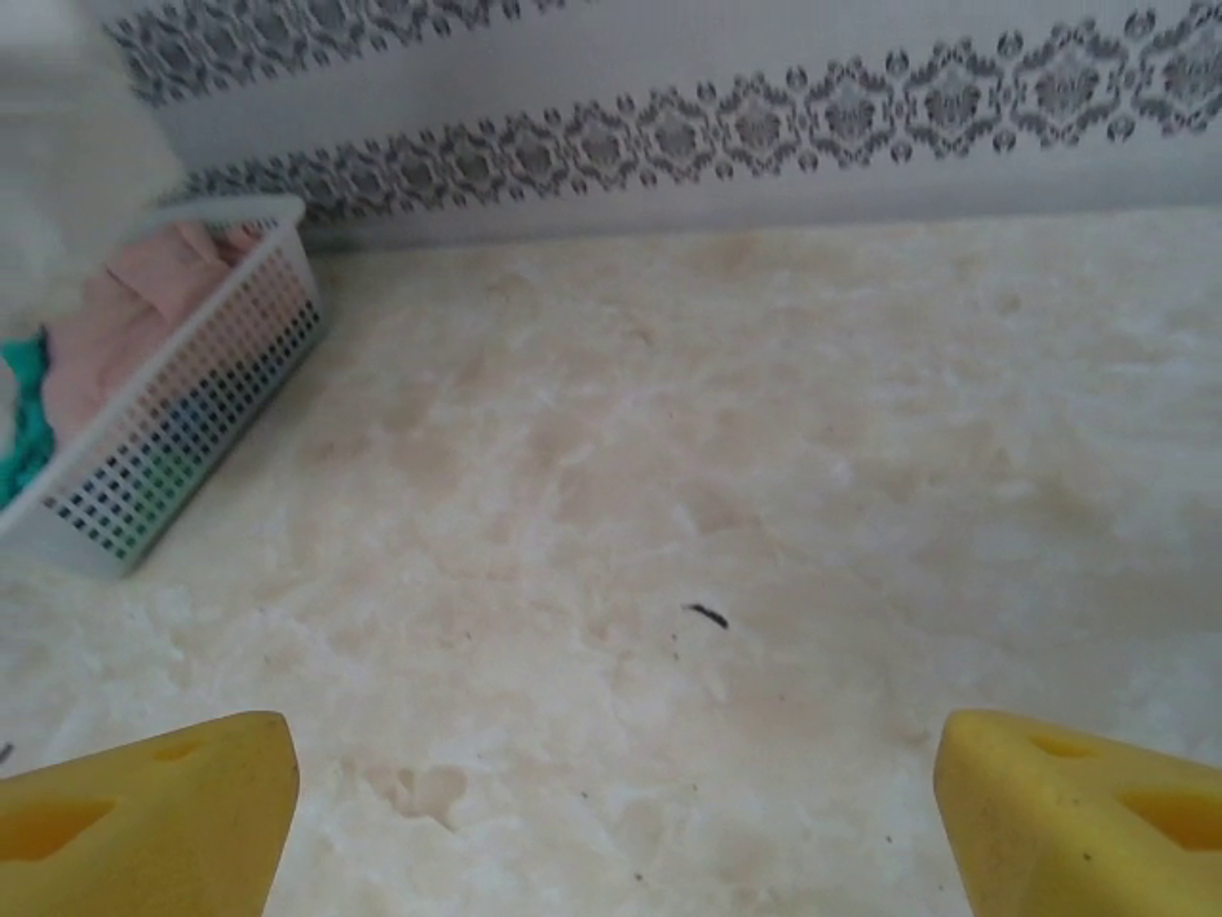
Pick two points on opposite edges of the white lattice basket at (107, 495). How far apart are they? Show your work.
Actual span ≈ 32.5 cm
Edges: (91, 573), (267, 196)
Span in pixels = sqrt((267 - 91)^2 + (573 - 196)^2) = 416 px
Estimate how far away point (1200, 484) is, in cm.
32.5
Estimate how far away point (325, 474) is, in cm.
53.2
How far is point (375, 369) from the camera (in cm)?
59.7
